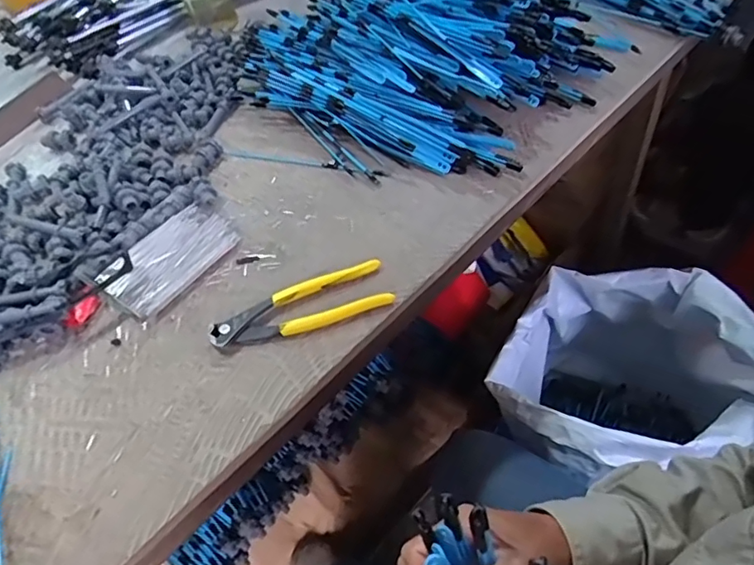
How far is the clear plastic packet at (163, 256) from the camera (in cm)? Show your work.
Edge pixels: (117, 305), (221, 214)
Real size across the view ≈ 14.3 cm
Size in the image = √((221 − 117)² + (305 − 214)²) = 138 px
Focal length ≈ 540 px
Distance from the camera = focal length × real size / size in the image = 540 × 14.3 / 138 = 56.0 cm
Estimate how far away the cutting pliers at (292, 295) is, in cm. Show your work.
Edge pixels: (209, 341), (376, 258)
Real size across the view ≈ 17.5 cm
Size in the image = √((376 − 209)² + (341 − 258)²) = 186 px
Distance from the camera = focal length × real size / size in the image = 540 × 17.5 / 186 = 50.8 cm
